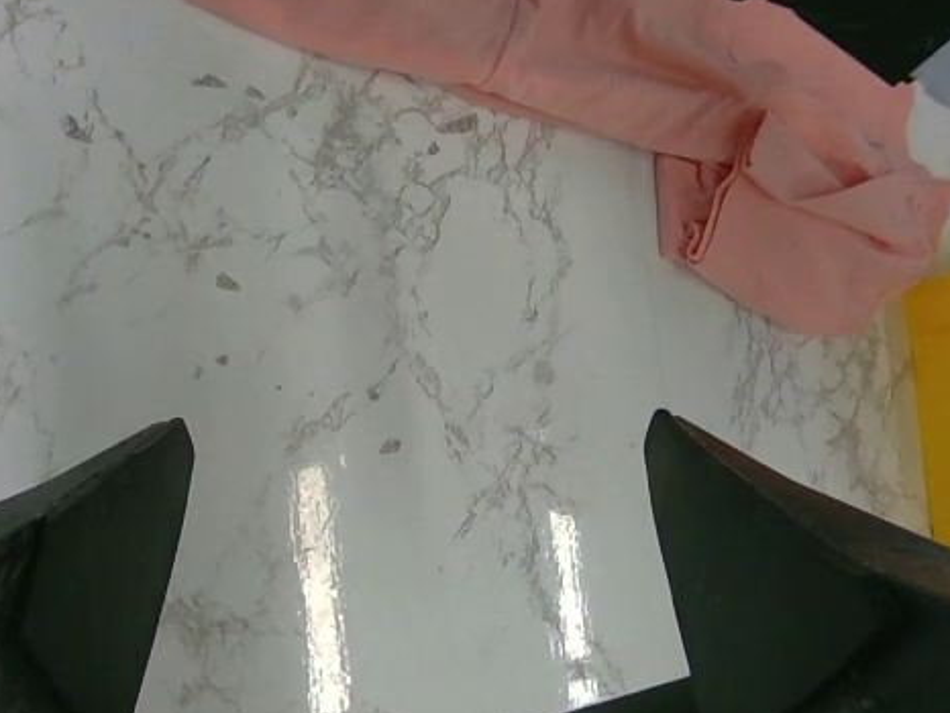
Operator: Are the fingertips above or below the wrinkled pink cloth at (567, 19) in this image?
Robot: below
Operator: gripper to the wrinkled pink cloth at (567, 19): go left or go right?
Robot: right
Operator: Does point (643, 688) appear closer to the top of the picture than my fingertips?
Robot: no
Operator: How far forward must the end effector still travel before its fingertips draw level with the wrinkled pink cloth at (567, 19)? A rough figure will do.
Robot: 32 cm
